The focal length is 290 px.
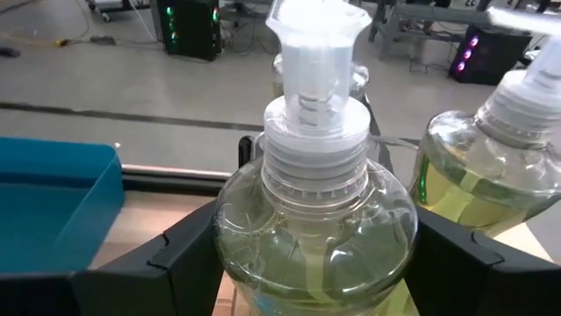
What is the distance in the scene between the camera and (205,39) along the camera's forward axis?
8.217ft

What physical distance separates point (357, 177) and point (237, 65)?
2733 millimetres

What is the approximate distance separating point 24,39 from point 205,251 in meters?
3.482

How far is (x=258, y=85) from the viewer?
2395 mm

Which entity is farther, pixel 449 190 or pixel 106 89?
pixel 106 89

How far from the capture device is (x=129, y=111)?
1.914 meters

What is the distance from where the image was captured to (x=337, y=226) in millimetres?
77

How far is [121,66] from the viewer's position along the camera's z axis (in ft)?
7.755

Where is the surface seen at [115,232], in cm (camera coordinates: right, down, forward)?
(-18.3, 7.9, 30.1)

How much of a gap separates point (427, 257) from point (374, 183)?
0.025 metres

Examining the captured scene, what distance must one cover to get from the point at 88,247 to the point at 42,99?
2246mm

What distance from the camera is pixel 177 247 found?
0.066m

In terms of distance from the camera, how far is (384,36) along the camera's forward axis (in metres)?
3.210

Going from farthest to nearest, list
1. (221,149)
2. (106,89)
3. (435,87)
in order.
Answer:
(435,87), (106,89), (221,149)

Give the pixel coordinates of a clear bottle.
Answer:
[316, 211]

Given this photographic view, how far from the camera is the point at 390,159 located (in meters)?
1.940

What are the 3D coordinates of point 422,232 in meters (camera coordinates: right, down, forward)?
(0.039, 0.021, 0.080)

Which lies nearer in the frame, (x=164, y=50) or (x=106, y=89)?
(x=106, y=89)
